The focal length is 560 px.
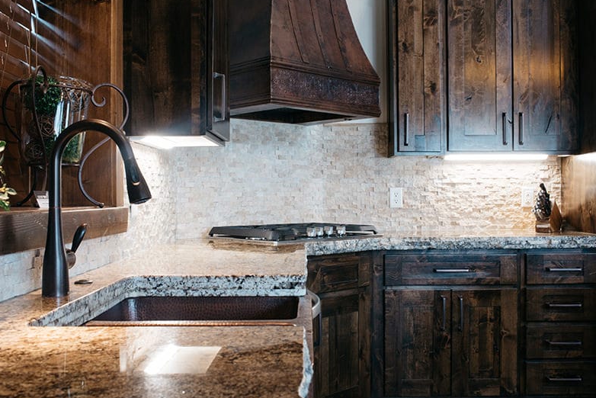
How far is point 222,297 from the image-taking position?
5.35ft

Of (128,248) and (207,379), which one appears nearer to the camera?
(207,379)

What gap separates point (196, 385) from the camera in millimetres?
688

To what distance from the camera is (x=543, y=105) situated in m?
3.05

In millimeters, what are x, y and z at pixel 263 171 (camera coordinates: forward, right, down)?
(3262, -203, -158)

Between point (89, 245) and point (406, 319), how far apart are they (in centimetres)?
163

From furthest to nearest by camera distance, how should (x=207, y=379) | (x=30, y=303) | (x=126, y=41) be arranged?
(x=126, y=41) > (x=30, y=303) > (x=207, y=379)

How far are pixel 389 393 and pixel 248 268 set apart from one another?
1.37 metres

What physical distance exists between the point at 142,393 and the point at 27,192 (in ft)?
4.25

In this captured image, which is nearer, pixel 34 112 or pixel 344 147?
pixel 34 112

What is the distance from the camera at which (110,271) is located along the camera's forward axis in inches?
67.9

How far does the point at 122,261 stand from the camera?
6.62ft

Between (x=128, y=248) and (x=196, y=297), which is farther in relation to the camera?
(x=128, y=248)

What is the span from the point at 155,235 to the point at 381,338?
3.98 ft

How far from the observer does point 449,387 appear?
9.05 feet

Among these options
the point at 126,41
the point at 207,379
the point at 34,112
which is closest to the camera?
the point at 207,379

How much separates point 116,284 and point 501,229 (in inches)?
96.0

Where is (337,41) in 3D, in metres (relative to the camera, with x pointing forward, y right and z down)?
(2.79, 0.20, -0.79)

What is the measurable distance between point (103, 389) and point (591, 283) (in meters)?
2.68

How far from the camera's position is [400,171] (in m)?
3.35

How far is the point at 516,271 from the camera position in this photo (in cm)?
276

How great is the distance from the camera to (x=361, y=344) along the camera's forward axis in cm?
271

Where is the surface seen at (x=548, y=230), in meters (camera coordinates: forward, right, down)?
(3.06, 1.38, 0.17)
